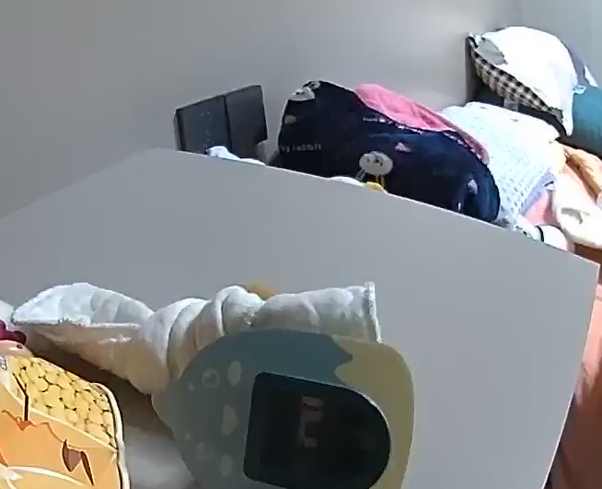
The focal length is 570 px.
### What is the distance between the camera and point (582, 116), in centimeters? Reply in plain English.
In camera coordinates, point (582, 116) has a depth of 175.8 centimeters.

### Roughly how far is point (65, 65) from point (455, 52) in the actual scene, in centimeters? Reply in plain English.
The segment joining point (65, 65) and point (455, 52) has a length of 140.1 centimeters.

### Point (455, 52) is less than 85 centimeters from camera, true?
No

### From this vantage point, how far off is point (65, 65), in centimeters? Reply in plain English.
The camera sees point (65, 65) at a depth of 52.7 centimeters.

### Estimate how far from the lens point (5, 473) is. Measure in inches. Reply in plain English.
From the viewpoint of this photo, point (5, 473) is 6.9 inches away.

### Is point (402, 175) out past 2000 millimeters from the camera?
No

